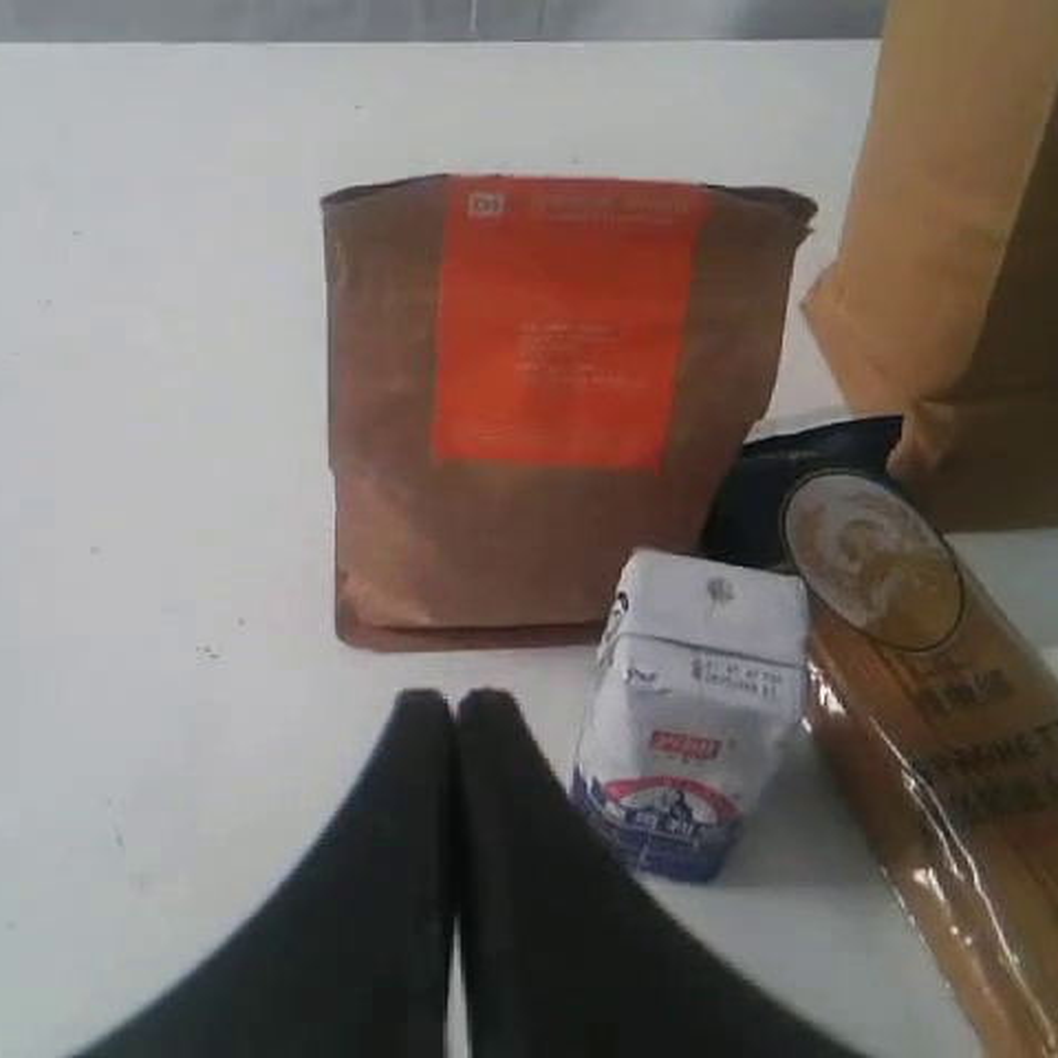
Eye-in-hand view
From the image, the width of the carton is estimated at 4.8 cm.
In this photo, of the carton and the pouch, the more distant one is the pouch.
